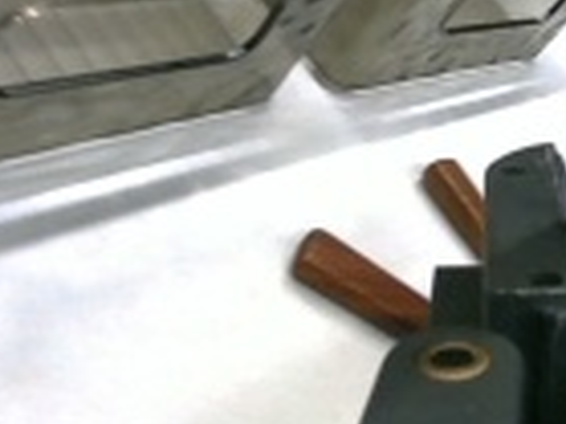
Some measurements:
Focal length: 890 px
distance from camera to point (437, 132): 34.9 centimetres
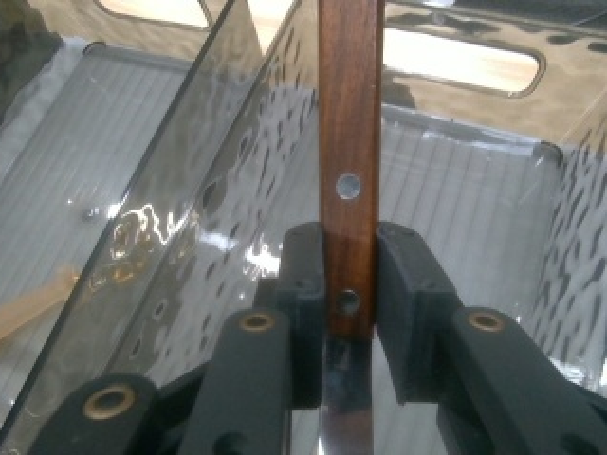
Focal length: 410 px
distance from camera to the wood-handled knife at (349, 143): 8.3 centimetres
